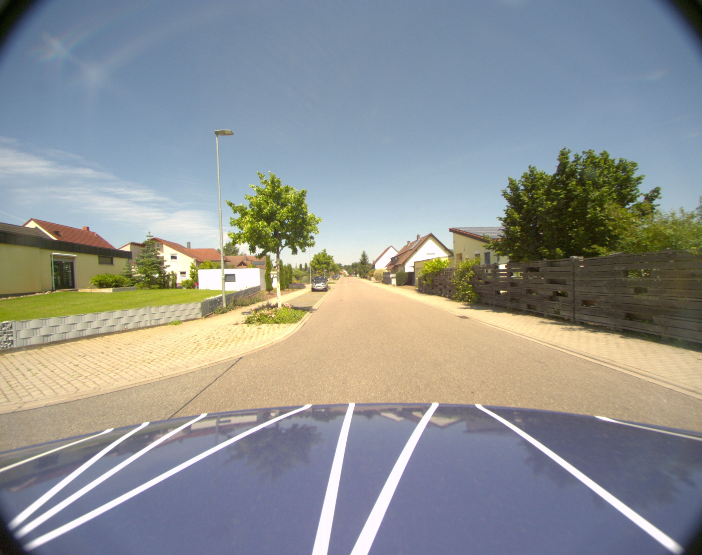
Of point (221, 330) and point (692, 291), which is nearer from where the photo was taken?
point (692, 291)

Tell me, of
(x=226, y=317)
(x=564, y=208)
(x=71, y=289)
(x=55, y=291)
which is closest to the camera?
(x=564, y=208)

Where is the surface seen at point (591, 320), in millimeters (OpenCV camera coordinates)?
(6250, 1050, 6439)

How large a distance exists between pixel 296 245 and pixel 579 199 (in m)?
8.76

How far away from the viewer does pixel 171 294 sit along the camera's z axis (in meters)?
17.7

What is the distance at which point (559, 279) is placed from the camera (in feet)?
24.1

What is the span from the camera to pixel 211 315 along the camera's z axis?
9892mm

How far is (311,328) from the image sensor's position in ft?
27.2

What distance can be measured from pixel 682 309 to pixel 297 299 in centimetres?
1713

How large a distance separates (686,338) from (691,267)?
1345 millimetres

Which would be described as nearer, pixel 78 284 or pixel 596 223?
pixel 596 223

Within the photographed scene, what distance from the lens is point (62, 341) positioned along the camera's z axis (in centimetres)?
630

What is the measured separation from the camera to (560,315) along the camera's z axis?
7.32 m

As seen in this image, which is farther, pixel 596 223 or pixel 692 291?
pixel 596 223

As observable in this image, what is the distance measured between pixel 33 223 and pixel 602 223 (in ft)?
171

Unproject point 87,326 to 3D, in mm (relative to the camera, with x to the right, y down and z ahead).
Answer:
(-7179, 1241, 6677)

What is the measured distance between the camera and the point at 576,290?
6.83 m

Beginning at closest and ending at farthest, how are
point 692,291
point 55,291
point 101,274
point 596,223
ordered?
1. point 692,291
2. point 596,223
3. point 55,291
4. point 101,274

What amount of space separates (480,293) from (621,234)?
251 inches

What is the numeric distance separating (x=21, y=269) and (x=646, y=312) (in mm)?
25492

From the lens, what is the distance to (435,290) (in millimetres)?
17595

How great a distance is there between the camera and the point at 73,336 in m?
6.46

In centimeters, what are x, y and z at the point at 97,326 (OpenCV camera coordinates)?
(-708, 127, 684)
